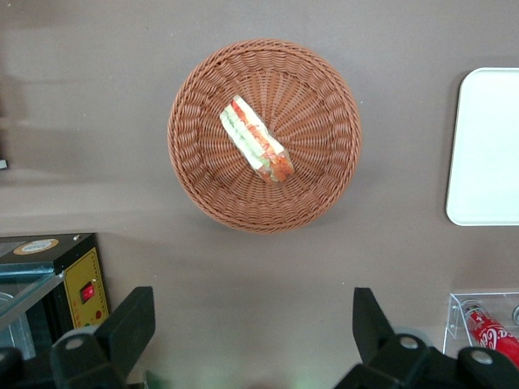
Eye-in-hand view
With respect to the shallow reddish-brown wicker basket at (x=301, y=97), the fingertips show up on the left side of the frame.
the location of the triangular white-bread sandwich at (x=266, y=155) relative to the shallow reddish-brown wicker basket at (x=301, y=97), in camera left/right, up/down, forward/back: 5 cm left, 10 cm down and 9 cm back
